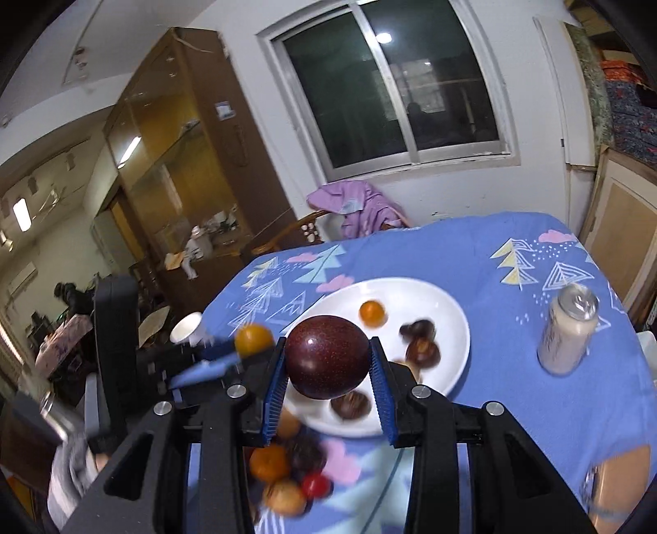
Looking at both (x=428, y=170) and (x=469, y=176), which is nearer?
(x=469, y=176)

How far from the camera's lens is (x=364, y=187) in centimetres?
107.3

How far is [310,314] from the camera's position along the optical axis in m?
0.404

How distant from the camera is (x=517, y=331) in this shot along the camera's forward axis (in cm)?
26.3

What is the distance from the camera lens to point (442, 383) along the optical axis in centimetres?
23.9

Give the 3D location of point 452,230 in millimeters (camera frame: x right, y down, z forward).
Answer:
(270, -111, 508)

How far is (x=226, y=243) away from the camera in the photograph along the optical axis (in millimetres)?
1359

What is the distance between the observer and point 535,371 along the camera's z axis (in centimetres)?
20.8

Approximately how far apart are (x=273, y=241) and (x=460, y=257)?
925 mm

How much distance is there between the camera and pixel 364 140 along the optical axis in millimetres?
1318

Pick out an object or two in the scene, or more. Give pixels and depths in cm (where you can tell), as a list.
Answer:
- dark maroon round fruit (327, 362): 9.8 cm
- plate (447, 333): 29.5 cm
- grey sleeve (70, 485)

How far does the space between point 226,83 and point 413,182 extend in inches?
48.17

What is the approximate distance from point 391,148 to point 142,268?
1.957 metres

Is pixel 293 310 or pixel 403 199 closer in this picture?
pixel 293 310

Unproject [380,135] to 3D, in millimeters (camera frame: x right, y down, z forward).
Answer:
(285, -827, 1262)

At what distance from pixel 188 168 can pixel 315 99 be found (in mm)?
856

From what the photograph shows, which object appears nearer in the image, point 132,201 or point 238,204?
point 238,204

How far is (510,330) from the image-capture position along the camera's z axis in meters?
0.270
